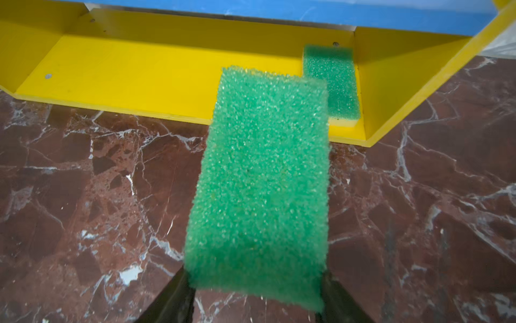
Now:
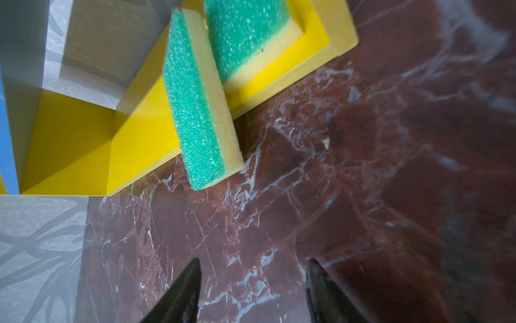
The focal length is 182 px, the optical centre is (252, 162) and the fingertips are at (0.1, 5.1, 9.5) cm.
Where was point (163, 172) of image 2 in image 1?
[180, 129]
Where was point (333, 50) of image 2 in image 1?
[363, 143]
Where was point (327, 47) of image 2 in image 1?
[362, 140]
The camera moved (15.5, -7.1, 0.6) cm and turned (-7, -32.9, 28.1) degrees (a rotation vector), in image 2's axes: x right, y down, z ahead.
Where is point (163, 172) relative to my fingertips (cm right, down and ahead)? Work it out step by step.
Same point in image 1: (180, 129)
Lens distortion: small
Without the rotation = (180, 129) rotated by (7, 32.9, -28.1) degrees = (272, 120)
Disparity in x = 272 - 163 = 109 px
Pixels from centre = 272 - 252 = 20 px
Depth = (focal length * move right - pixels from centre * move ahead) / disparity = (182 * 15.5 - 20 * 0.6) / 109 = (2821 - 12) / 109 = 2809 / 109 = 25.8 cm
Right of the camera = (x - centre x) * depth / focal length = (163 - 252) * 25.8 / 182 = -12.6 cm
Down from the camera = (y - centre y) * depth / focal length = (172 - 162) * 25.8 / 182 = 1.4 cm
From the fingertips = (right, down, depth) - fingertips = (-12.6, 1.4, 25.8) - (0.1, 5.1, 9.5) = (-12.7, -3.7, 16.3) cm
Would closing now pinch that exact spot? no
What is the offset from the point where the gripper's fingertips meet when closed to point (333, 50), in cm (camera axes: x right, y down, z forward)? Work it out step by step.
Same point in image 1: (363, 143)
Lens distortion: small
Without the rotation = (363, 143) rotated by (7, 32.9, -28.1) degrees = (572, -50)
Disparity in x = 572 - 333 = 239 px
Pixels from centre = 572 - 252 = 320 px
Depth = (focal length * move right - pixels from centre * move ahead) / disparity = (182 * 15.5 - 320 * 0.6) / 239 = (2821 - 192) / 239 = 2629 / 239 = 11.0 cm
Right of the camera: about 4.9 cm
Down from the camera: about -6.4 cm
From the fingertips = (right, down, depth) - fingertips = (4.9, -6.4, 11.0) - (0.1, 5.1, 9.5) = (4.8, -11.5, 1.5) cm
Would closing now pinch that exact spot? no
